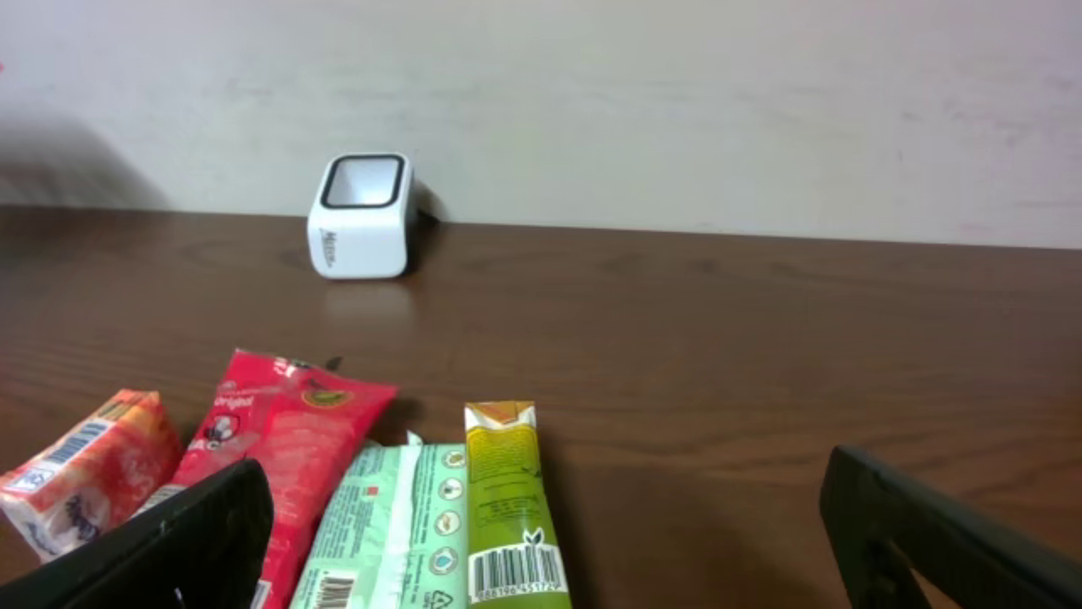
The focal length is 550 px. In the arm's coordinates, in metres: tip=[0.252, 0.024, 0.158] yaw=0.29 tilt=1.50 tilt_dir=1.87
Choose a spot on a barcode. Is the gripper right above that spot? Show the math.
Barcode: at (513, 569)
Spot straight below the gripper: below the picture
Gap right in the picture ≈ -0.011 m
Gap up in the picture ≈ 0.061 m
Picture right, in the arm's axes = (cos(yaw), sin(yaw)) = (cos(0.29), sin(0.29)) = (0.958, 0.286)
Picture up, in the arm's axes = (-sin(yaw), cos(yaw)) = (-0.286, 0.958)
Move = gap right · picture right + gap up · picture up = -0.011 · (0.958, 0.286) + 0.061 · (-0.286, 0.958) = (-0.028, 0.055) m
Goal = tip + move = (0.252, 0.024) + (-0.028, 0.055) = (0.224, 0.079) m
Distance to move = √((-0.028)² + 0.055²) = 0.062 m
Lined up (within 0.02 m)? 0.062 ≥ 0.02, so no
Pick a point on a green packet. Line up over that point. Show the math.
Green packet: at (389, 550)
Spot straight below the gripper: below the picture
Gap right in the picture ≈ -0.071 m
Gap up in the picture ≈ 0.095 m
Picture right, in the arm's axes = (cos(yaw), sin(yaw)) = (cos(0.29), sin(0.29)) = (0.958, 0.286)
Picture up, in the arm's axes = (-sin(yaw), cos(yaw)) = (-0.286, 0.958)
Move = gap right · picture right + gap up · picture up = -0.071 · (0.958, 0.286) + 0.095 · (-0.286, 0.958) = (-0.095, 0.071) m
Goal = tip + move = (0.252, 0.024) + (-0.095, 0.071) = (0.157, 0.095) m
Distance to move = √((-0.095)² + 0.071²) = 0.119 m
Already lined up (within 0.02 m)? 0.119 ≥ 0.02, so no
